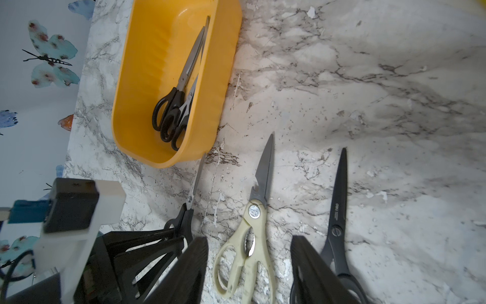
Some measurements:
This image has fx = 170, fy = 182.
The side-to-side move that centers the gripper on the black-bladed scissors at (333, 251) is 0.085 m right.
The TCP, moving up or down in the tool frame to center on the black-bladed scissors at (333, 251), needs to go 0.067 m down.
